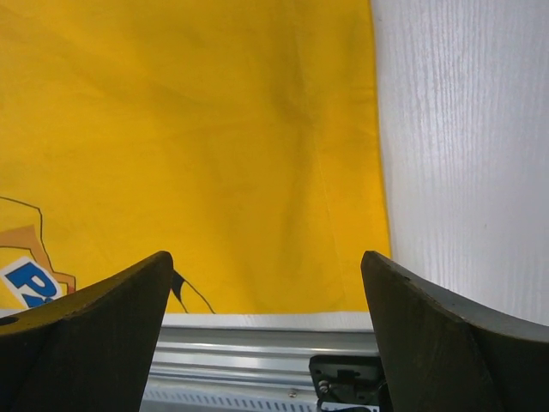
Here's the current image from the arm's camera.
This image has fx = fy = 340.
Which one is deeper in the image, the metal rail near [257, 356] or the spot at pixel [165, 181]? metal rail near [257, 356]
Roughly how far is the metal rail near [257, 356] from the spot at pixel [440, 71] in the actual scene in cm? Just the number. 33.0
If I drew a straight line from the spot at pixel [167, 96] to the spot at pixel [238, 167], how long would it be in cm? Just the number. 7.1
the spot at pixel [238, 167] or the spot at pixel [397, 328] nearer to camera spot at pixel [397, 328]
